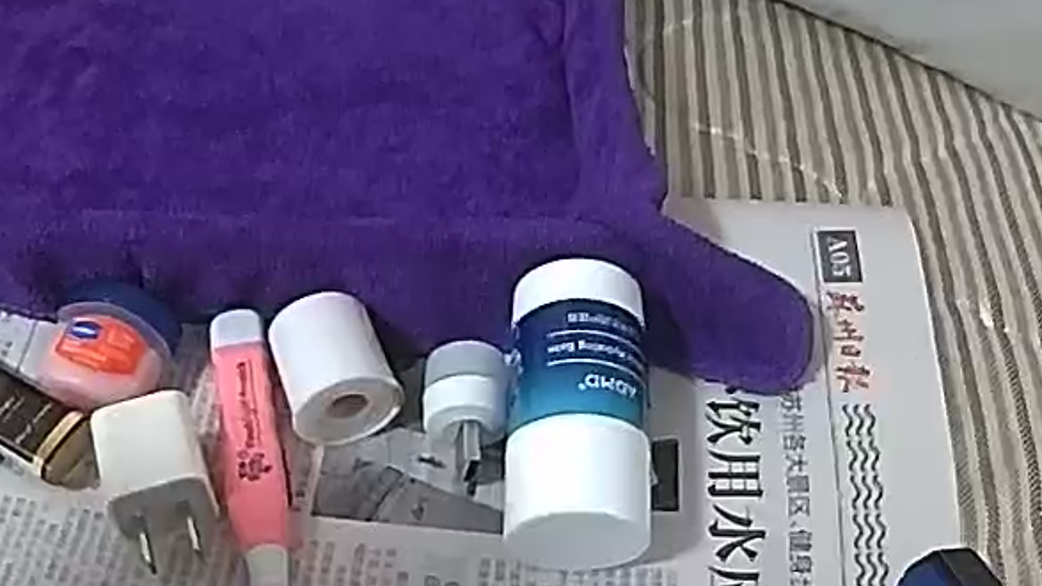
Which side of the white roll is the midpoint between the white roll and the white charger plug, right or left? -> left
If I drag the blue-and-white bottle located at (574, 416) straight away from the white charger plug, which way does it move in the image, right or left? -> right
Suppose the pink tube and a cup placed at the exact middle of the image trade positions. Which way does the cup travel, left or right? -> left
If this photo were printed on clear film and viewed from the front, would the blue-and-white bottle located at (574, 416) be on the right or left of the pink tube? -> right
If a hook dragged the white roll horizontally until it reached the nearer side edge of the picture, would it move right or left? -> left
